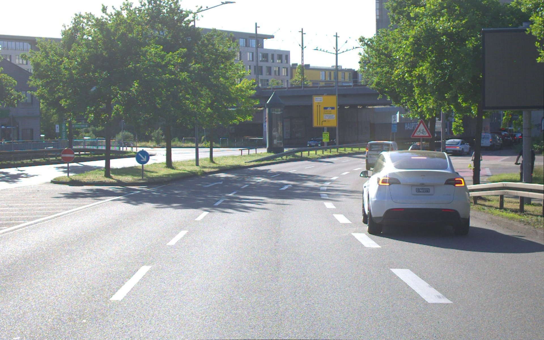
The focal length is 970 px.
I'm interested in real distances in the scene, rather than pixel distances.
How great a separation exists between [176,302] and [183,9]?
44053 mm

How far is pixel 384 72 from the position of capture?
41.2 meters

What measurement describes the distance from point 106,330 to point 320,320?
2.03m

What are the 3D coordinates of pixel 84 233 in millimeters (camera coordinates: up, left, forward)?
(-1257, 3528, 18431)

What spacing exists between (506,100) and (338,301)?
16.5m

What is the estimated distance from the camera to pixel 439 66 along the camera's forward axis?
2980 centimetres

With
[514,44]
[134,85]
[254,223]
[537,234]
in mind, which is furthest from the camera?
[134,85]

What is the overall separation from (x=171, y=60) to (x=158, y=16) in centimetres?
1098

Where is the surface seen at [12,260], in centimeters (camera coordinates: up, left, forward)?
(-130, 359, 1354)

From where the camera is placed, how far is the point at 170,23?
52139 millimetres

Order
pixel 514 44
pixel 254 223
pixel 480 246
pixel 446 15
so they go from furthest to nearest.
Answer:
1. pixel 446 15
2. pixel 514 44
3. pixel 254 223
4. pixel 480 246

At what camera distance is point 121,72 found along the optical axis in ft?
130

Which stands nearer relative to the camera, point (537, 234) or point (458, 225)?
point (458, 225)

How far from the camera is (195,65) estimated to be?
165 feet

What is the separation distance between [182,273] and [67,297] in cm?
248

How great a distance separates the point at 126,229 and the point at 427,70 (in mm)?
15361

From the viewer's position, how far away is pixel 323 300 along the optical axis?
410 inches

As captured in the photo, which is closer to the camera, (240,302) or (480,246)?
(240,302)

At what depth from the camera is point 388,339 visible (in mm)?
8272

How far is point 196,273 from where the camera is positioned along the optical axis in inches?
496

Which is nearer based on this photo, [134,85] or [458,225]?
[458,225]

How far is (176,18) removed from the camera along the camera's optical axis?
174 ft

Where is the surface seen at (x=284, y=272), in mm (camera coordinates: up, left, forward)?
(-1391, -192, 12832)
